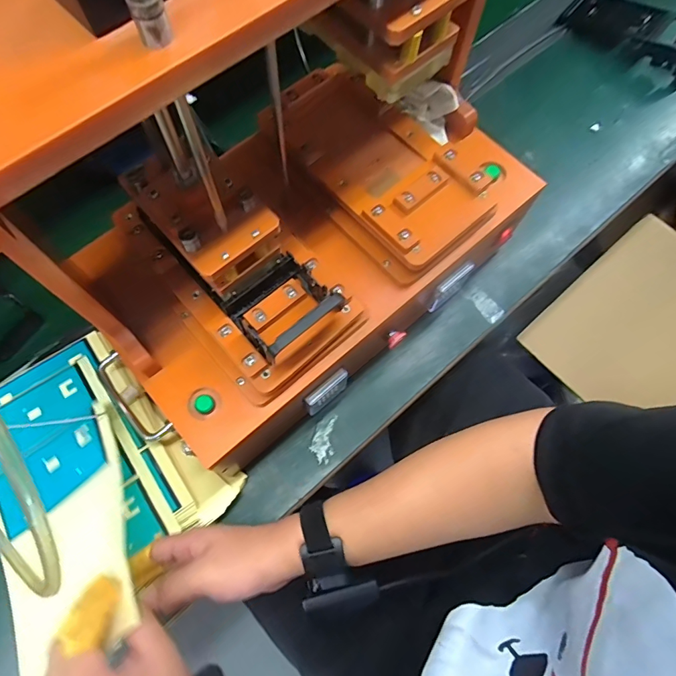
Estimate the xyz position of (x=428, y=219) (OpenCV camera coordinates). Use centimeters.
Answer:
(8.4, -11.1, 42.2)

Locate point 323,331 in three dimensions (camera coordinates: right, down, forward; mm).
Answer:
(-13, -4, 386)

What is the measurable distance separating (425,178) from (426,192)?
0.016m

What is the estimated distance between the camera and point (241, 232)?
1.133 ft

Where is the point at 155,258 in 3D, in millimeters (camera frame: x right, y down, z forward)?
(-169, -72, 401)

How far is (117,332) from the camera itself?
359 millimetres

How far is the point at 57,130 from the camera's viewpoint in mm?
198

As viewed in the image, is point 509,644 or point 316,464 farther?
point 316,464

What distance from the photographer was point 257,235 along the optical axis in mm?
343

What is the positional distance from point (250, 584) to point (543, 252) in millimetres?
528

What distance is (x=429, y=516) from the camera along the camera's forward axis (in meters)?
0.347

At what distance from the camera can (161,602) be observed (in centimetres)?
32.0

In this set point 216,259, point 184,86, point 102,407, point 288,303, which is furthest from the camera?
point 102,407

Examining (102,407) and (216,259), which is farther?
(102,407)

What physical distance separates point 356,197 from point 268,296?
136mm

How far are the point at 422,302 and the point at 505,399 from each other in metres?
0.179

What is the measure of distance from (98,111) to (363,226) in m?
0.264

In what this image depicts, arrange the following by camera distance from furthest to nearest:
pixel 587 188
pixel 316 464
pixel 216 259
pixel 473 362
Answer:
pixel 587 188
pixel 473 362
pixel 316 464
pixel 216 259

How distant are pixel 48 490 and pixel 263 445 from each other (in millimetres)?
214

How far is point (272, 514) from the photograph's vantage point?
459 millimetres

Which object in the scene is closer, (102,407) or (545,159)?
(102,407)

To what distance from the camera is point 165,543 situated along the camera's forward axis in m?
0.371

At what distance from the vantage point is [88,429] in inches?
16.59
